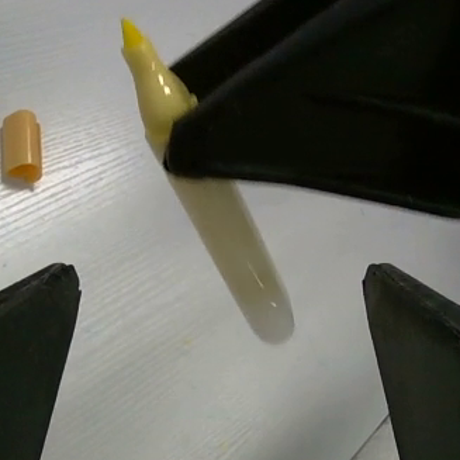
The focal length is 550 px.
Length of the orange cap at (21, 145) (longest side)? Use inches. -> 1.9 inches.
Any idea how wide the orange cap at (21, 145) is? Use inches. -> 1.0 inches.
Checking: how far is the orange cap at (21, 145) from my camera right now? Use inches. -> 13.3 inches.
